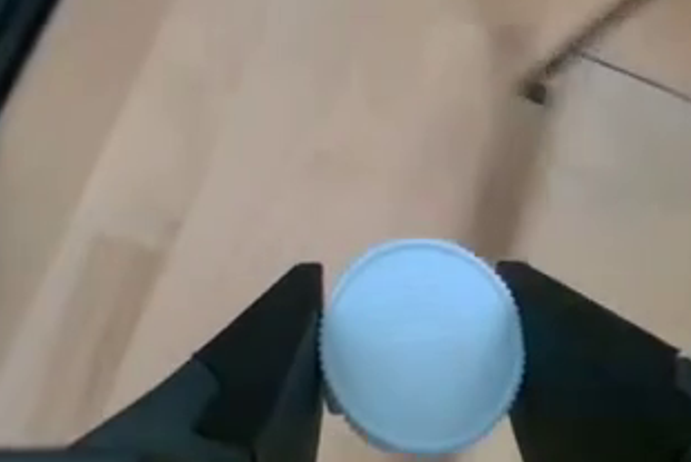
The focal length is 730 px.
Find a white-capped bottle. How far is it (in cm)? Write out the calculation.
Position in the image: (424, 342)
Opposite edges: (422, 239), (422, 454)
Size in pixels = 454 − 239 = 215 px
Real size ≈ 2.6 cm
Distance = focal length × real size ÷ size in pixels = 730 × 2.6 ÷ 215 = 8.8 cm
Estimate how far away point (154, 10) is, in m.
0.360
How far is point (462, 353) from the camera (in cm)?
9.0
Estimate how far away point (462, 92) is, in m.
0.378
